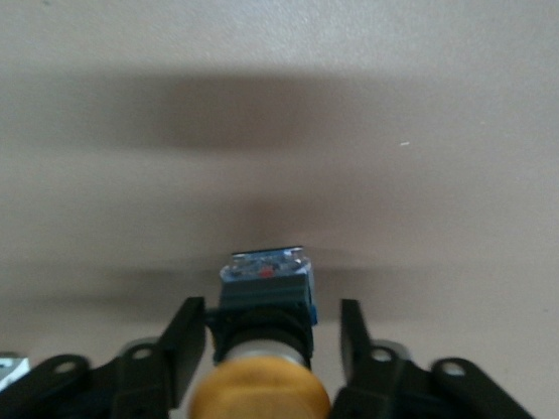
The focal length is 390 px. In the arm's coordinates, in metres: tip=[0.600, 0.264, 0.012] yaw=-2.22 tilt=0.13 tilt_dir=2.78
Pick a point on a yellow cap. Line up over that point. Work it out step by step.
Yellow cap: pixel (254, 388)
Where the gripper would land: (275, 302)
Gap right in the picture ~ -0.004 m
Gap up in the picture ~ 0.021 m, ignoring height (the point only appears below the landing spot because of the viewpoint)
Picture right, in the arm's axes = (cos(yaw), sin(yaw)) = (cos(-2.22), sin(-2.22)) = (-0.605, -0.797)
Picture up, in the arm's axes = (-sin(yaw), cos(yaw)) = (0.797, -0.605)
Move = gap right * picture right + gap up * picture up = -0.004 * (-0.605, -0.797) + 0.021 * (0.797, -0.605) = (0.019, -0.010) m
Target = tip + move = (0.600, 0.264) + (0.019, -0.010) = (0.619, 0.254) m
Distance to move = sqrt(0.019**2 + (-0.010)**2) = 0.021 m
Lined up already (within 0.02 m)? 0.021 >= 0.02, so no
